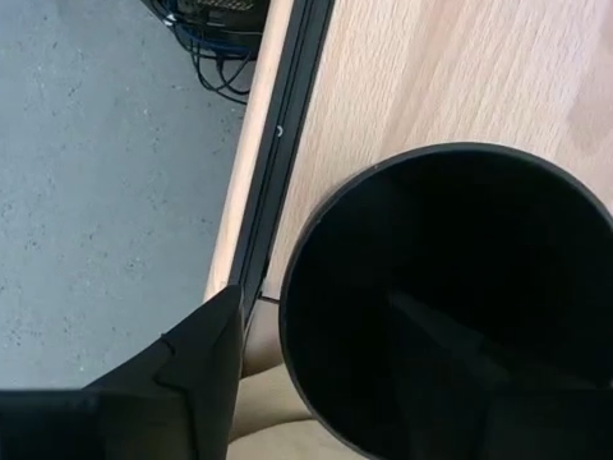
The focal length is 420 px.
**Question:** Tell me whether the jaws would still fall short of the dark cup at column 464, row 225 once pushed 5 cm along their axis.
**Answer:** Nope

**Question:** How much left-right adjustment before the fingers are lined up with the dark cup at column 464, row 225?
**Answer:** About 52 mm to the right, I think.

